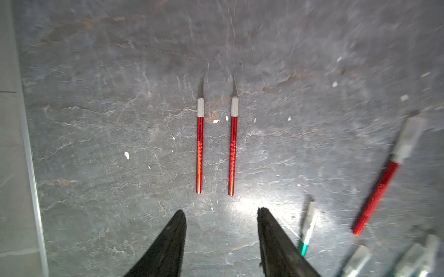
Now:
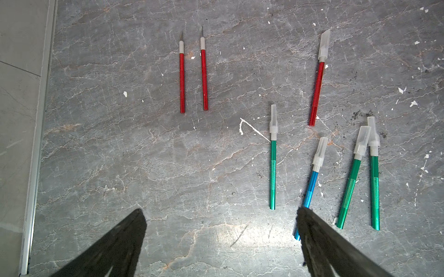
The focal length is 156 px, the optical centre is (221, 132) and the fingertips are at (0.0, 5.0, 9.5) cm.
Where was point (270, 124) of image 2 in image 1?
[305, 220]
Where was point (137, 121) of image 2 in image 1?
[144, 189]
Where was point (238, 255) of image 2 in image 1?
out of view
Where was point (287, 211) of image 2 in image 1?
out of view
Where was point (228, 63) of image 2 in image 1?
[263, 136]
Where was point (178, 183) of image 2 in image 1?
[191, 259]
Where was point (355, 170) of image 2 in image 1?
out of view
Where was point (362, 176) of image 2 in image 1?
out of view
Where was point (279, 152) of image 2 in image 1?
[308, 250]
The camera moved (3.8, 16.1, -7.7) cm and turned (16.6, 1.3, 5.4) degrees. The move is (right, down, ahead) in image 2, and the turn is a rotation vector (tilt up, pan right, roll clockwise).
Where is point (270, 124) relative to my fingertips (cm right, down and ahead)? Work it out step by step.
Match in image 1: (305, 220)
Lens distortion: small
With the camera's turn undone = (305, 220) rotated by (-16.6, -1.3, -5.4) degrees = (332, 280)
Disparity in y = 280 - 124 = 156 px
Pixels from centre = 280 - 132 = 148 px
Depth = (focal length · move down - pixels from centre · move ahead) / disparity = (156 · 16.1 - 148 · (-7.7)) / 156 = (2511.6 - (-1139.6)) / 156 = 3651.2 / 156 = 23.4 cm
Right of the camera = (x - centre x) · depth / focal length = (270 - 221) · 23.4 / 156 = 7.3 cm
Down from the camera = (y - centre y) · depth / focal length = (124 - 132) · 23.4 / 156 = -1.2 cm
From the fingertips = (right, down, depth) - fingertips = (7.3, -1.2, 23.4) - (0.0, 5.0, 9.5) = (7.3, -6.2, 13.9) cm
Between the fingers? no
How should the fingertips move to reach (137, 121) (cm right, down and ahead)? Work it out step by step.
Match in image 1: (144, 189)
Lens distortion: small
With the camera's turn undone = (144, 189) rotated by (-16.6, -1.3, -5.4) degrees = (134, 259)
Disparity in y = 259 - 121 = 138 px
Pixels from centre = 259 - 132 = 127 px
Depth = (focal length · move down - pixels from centre · move ahead) / disparity = (156 · 16.1 - 127 · (-7.7)) / 138 = (2511.6 - (-977.9)) / 138 = 3489.5 / 138 = 25.3 cm
Right of the camera = (x - centre x) · depth / focal length = (137 - 221) · 25.3 / 156 = -13.6 cm
Down from the camera = (y - centre y) · depth / focal length = (121 - 132) · 25.3 / 156 = -1.8 cm
From the fingertips = (right, down, depth) - fingertips = (-13.6, -1.8, 25.3) - (0.0, 5.0, 9.5) = (-13.6, -6.8, 15.8) cm
Between the fingers? no
